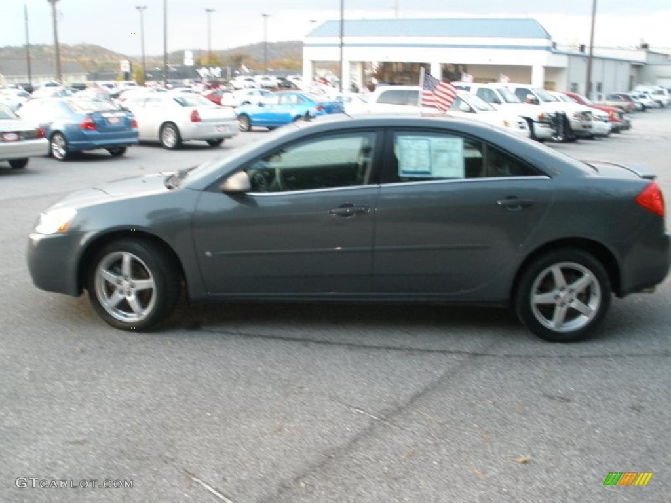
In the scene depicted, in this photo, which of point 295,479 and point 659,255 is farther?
point 659,255

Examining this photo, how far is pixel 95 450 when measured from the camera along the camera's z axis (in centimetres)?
402

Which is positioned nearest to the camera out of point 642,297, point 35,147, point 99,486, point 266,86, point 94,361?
point 99,486

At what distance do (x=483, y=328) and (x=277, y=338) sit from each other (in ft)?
5.12

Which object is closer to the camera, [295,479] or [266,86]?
[295,479]

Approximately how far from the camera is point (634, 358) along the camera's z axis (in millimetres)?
5457

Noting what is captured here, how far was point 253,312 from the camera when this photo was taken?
6.39 meters

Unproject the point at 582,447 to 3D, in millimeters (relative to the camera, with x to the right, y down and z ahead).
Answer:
(1256, 999, 4102)

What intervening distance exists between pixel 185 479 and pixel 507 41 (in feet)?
205

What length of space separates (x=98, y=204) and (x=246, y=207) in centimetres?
110

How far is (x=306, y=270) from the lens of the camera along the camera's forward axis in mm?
5684

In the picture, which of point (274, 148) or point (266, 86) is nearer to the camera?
point (274, 148)

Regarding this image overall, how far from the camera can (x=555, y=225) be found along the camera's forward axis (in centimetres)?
557

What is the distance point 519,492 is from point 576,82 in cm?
7064

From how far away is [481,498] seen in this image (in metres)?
3.60

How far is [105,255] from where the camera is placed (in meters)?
5.78

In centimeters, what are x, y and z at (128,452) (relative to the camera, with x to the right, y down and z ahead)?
(-103, 100, 400)

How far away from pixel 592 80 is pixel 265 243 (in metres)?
74.6

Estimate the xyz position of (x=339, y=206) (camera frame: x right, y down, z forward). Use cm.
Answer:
(3, -31, 559)

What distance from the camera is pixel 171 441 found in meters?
4.12

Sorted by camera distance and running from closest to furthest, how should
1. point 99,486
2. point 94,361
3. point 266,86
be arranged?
1. point 99,486
2. point 94,361
3. point 266,86

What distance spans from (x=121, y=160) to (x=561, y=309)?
14.9m

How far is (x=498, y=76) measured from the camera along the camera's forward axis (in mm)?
66688
